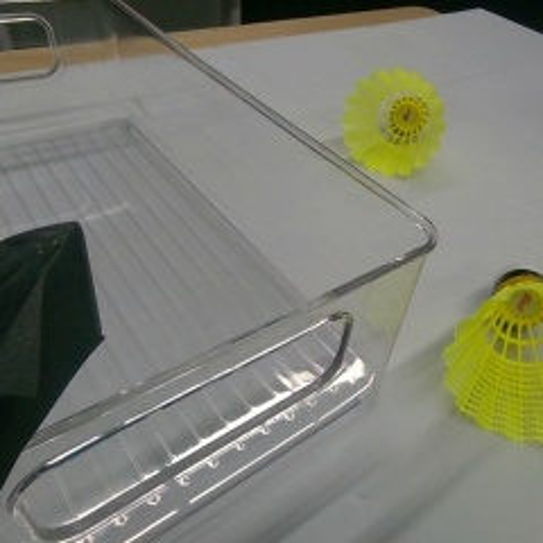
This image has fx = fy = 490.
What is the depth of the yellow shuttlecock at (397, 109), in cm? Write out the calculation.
True span ≈ 6.1 cm
Edges: (377, 171), (410, 72)
Span in pixels = √((410 - 377)² + (171 - 72)²) = 104 px
Depth = focal length · true span / span in pixels = 490 · 6.1 / 104 = 28.7 cm
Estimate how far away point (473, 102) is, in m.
0.424
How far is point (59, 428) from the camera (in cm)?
7.7
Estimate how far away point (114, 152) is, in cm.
29.7
